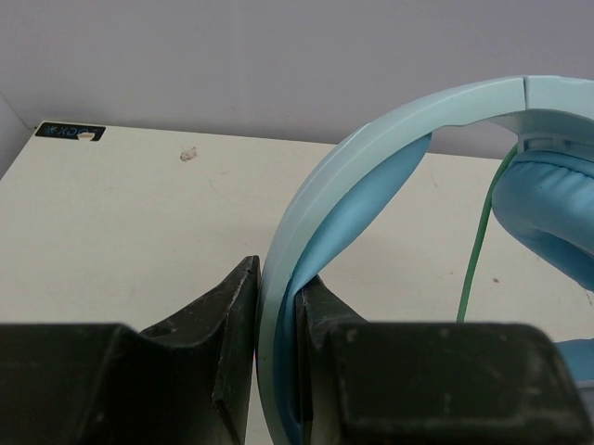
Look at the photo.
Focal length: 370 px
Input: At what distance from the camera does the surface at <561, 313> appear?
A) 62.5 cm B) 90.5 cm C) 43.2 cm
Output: C)
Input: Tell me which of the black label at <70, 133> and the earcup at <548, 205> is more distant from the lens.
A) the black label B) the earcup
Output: A)
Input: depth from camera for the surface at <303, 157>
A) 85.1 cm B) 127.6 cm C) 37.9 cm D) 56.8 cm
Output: D)
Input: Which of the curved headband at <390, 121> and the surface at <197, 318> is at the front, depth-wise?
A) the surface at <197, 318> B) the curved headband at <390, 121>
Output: A)
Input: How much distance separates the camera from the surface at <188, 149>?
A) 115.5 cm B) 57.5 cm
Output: B)
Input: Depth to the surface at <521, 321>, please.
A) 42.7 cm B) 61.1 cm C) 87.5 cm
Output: A)
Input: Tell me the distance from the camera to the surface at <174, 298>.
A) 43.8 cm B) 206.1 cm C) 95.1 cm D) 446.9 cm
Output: A)
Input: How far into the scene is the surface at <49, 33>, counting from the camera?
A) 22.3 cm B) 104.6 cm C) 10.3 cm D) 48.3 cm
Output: D)
